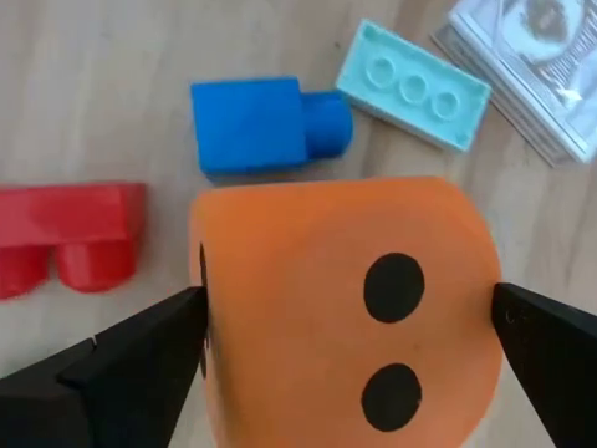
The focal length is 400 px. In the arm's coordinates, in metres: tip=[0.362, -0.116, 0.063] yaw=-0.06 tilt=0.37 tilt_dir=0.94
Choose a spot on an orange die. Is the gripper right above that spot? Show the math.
Orange die: pixel (342, 310)
Where the gripper would land: (346, 298)
Gap right in the picture ~ -0.005 m
Gap up in the picture ~ 0.000 m
Picture right, in the arm's axes = (cos(yaw), sin(yaw)) = (cos(-0.06), sin(-0.06)) = (0.998, -0.060)
Picture up, in the arm's axes = (-sin(yaw), cos(yaw)) = (0.060, 0.998)
Move = gap right * picture right + gap up * picture up = -0.005 * (0.998, -0.060) + 0.000 * (0.060, 0.998) = (-0.005, 0.000) m
New position = tip + move = (0.362, -0.116) + (-0.005, 0.000) = (0.357, -0.116) m
Distance to move = sqrt((-0.005)**2 + 0.000**2) = 0.005 m
Lined up (within 0.02 m)? 0.005 < 0.02, so yes
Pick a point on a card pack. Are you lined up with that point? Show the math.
Card pack: pixel (555, 69)
Where the gripper would land: (346, 298)
Gap right in the picture ~ 0.110 m
Gap up in the picture ~ 0.086 m
Picture right, in the arm's axes = (cos(yaw), sin(yaw)) = (cos(-0.06), sin(-0.06)) = (0.998, -0.060)
Picture up, in the arm's axes = (-sin(yaw), cos(yaw)) = (0.060, 0.998)
Move = gap right * picture right + gap up * picture up = 0.110 * (0.998, -0.060) + 0.086 * (0.060, 0.998) = (0.115, 0.079) m
New position = tip + move = (0.362, -0.116) + (0.115, 0.079) = (0.477, -0.037) m
Distance to move = sqrt(0.115**2 + 0.079**2) = 0.140 m
Lined up (within 0.02 m)? 0.140 >= 0.02, so no
